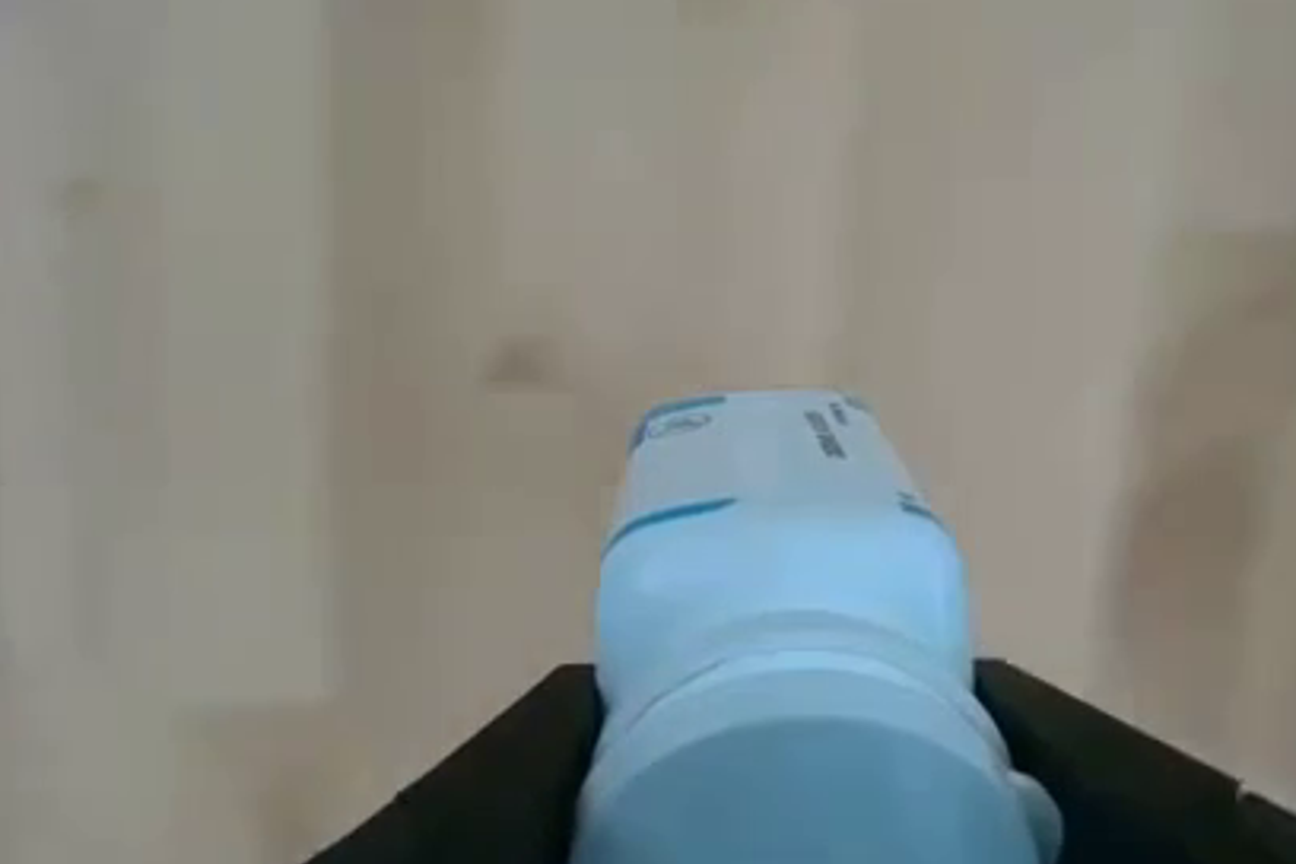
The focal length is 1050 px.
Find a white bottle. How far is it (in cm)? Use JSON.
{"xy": [814, 852], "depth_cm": 7.9}
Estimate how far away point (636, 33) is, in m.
0.280
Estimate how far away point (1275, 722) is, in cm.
33.0
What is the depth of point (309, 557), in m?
0.302
